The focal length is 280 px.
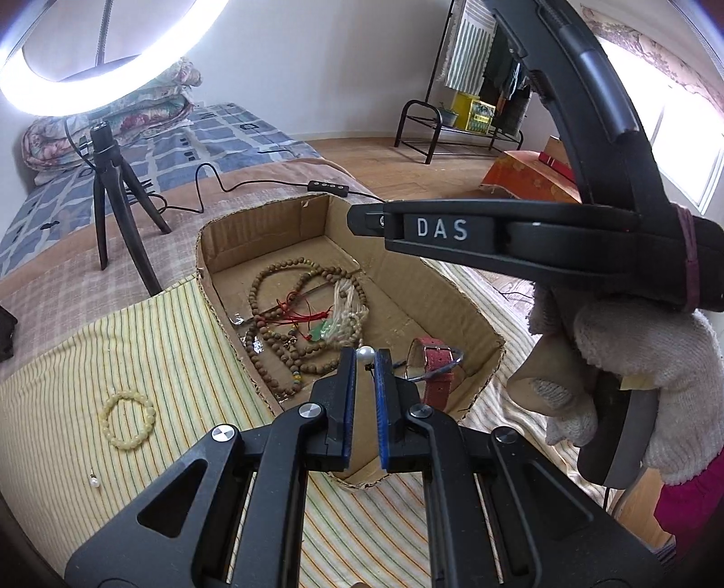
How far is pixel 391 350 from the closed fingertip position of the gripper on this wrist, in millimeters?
121

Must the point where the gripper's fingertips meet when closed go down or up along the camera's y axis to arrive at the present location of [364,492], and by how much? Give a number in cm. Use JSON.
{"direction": "down", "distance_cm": 11.6}

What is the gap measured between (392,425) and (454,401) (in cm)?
14.8

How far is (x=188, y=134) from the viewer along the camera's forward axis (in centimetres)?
68.0

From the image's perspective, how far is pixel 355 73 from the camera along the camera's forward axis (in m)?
1.43

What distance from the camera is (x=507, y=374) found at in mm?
256

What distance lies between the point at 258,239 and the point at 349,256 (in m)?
0.11

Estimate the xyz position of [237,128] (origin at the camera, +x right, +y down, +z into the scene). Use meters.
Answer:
(-0.422, -0.525, 0.760)

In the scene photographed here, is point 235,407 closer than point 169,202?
Yes

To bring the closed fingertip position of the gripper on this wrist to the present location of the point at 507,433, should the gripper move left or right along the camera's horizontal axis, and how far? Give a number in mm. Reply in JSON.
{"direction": "right", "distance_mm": 42}

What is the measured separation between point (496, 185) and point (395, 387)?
64.28 inches

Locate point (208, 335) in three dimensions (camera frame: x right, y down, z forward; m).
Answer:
(-0.143, 0.047, 0.227)

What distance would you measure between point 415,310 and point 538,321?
18.7 centimetres

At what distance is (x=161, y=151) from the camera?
0.57 metres

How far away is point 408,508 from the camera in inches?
6.08

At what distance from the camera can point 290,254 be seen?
0.32 meters

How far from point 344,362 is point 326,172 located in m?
0.49

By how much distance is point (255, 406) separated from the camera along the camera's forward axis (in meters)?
0.19

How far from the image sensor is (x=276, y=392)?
0.20 meters

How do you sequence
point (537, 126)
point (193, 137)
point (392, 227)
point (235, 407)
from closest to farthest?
point (392, 227) → point (235, 407) → point (193, 137) → point (537, 126)

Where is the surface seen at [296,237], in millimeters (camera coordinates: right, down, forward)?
(-80, -57, 324)

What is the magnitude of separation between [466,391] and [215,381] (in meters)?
0.20

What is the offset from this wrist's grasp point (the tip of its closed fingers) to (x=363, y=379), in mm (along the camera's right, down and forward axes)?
(0, 43, 90)

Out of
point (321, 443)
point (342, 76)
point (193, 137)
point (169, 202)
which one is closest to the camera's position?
point (321, 443)

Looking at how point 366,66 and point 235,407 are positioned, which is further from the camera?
point 366,66

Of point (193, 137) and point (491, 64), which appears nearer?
point (193, 137)

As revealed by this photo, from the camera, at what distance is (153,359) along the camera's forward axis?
195 mm
